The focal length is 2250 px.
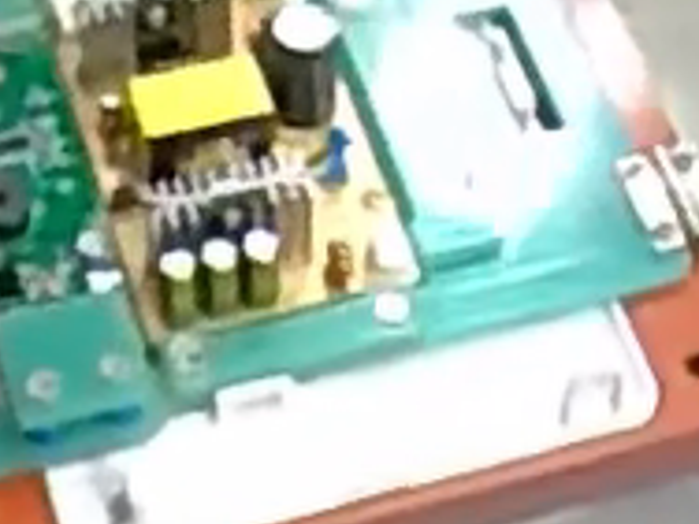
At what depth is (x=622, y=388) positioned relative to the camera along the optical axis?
46.5 centimetres

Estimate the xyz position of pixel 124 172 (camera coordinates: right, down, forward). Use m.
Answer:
(-0.049, -0.019, 0.492)

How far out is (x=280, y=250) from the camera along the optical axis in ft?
1.526

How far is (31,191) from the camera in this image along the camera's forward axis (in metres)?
0.484

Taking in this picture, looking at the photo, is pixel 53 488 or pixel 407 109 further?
pixel 407 109

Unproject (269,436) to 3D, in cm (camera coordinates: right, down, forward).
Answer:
(-1.6, 3.6, 46.4)

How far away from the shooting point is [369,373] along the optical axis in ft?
1.539

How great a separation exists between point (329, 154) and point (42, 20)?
0.249 feet

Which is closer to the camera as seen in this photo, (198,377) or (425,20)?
(198,377)

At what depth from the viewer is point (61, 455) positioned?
45.2 cm

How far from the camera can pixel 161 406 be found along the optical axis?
460 mm

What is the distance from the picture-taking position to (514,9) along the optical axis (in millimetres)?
527

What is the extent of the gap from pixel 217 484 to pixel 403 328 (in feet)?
0.169

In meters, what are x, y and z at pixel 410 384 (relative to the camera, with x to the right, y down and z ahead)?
(0.013, 0.026, 0.470)

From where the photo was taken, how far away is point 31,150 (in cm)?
49.0

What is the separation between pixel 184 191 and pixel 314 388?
0.049 meters

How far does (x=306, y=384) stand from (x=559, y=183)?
3.15 inches

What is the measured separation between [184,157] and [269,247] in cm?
2.8

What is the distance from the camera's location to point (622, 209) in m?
0.494
